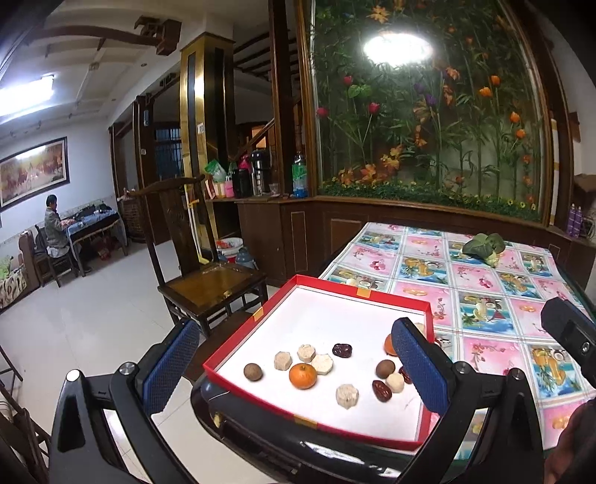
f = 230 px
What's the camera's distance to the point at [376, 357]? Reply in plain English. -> About 0.27m.
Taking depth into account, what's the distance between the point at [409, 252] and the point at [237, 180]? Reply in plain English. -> Close to 1.44m.
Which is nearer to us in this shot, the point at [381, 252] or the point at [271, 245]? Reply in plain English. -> It's the point at [381, 252].
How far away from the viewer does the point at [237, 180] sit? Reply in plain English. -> Estimated at 1.68m.
